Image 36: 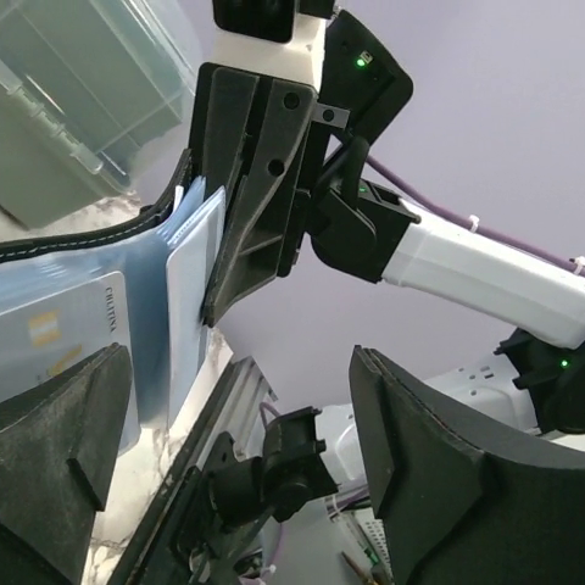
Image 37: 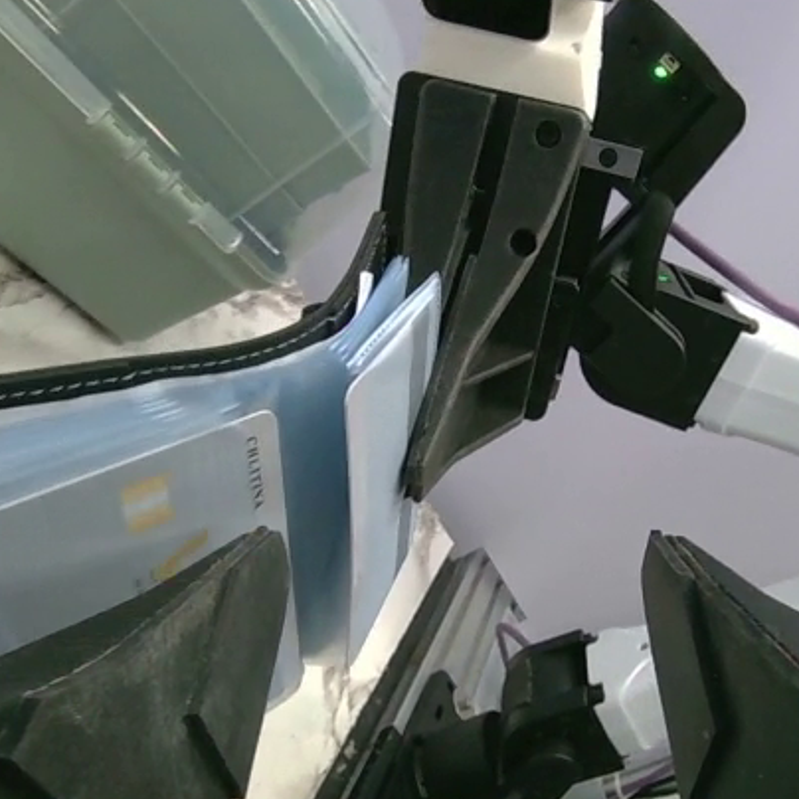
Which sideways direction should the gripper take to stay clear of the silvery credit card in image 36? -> right
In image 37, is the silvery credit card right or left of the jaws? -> left
